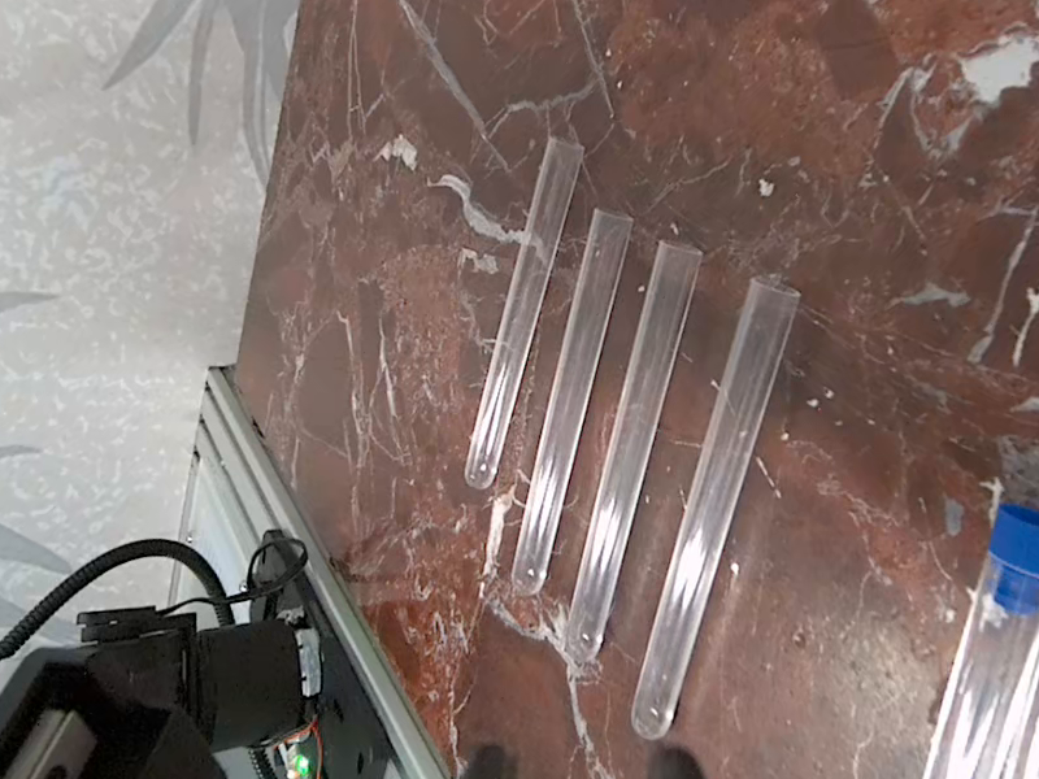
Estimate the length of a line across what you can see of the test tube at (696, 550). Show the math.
Real size ~ 15.2 cm
Opposite edges: (641, 734), (776, 283)
Size in the image = sqrt((776 - 641)**2 + (734 - 283)**2) = 471 px
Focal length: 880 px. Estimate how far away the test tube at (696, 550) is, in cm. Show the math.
Distance = focal length * real size / size in the image = 880 * 15.2 / 471 = 28.4 cm
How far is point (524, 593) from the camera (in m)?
0.361
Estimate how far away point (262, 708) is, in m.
0.491
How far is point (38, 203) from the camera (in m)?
0.652
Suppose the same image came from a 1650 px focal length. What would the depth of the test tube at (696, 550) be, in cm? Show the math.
Distance = focal length * real size / size in the image = 1650 * 15.2 / 471 = 53.2 cm
